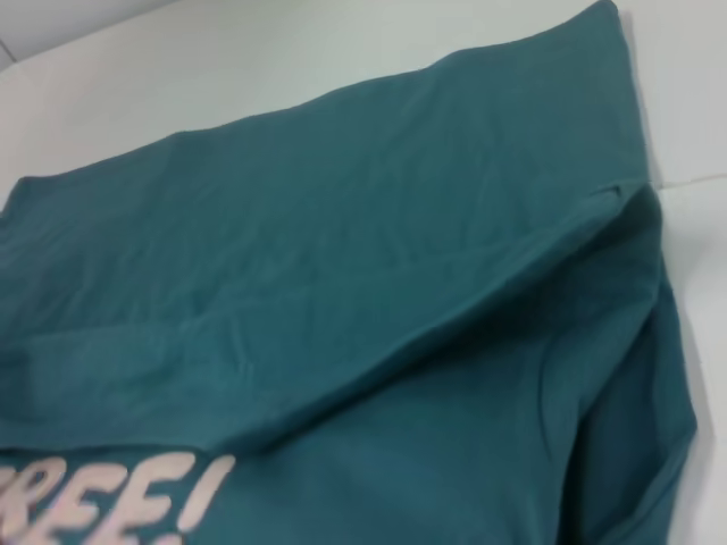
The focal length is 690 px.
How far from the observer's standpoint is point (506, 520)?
0.742 ft

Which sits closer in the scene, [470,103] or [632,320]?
[632,320]

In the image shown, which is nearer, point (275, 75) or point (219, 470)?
point (219, 470)

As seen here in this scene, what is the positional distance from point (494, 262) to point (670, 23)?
0.731 feet

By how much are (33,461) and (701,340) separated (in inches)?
12.48

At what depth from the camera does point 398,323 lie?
32.4cm

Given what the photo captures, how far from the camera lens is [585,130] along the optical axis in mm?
384

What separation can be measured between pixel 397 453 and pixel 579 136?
8.48 inches

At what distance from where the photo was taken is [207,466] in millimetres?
302

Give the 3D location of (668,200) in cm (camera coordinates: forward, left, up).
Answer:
(32.0, -13.8, 3.5)

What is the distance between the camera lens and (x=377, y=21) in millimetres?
627

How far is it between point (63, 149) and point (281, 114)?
0.272m

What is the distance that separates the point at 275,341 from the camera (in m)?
0.352

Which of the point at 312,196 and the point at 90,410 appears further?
the point at 312,196

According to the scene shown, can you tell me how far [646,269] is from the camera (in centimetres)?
28.0

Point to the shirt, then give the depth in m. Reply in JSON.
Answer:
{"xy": [340, 226], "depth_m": 0.406}

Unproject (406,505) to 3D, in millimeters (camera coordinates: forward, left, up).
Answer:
(245, -13, -82)

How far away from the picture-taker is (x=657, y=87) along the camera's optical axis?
1.275 feet
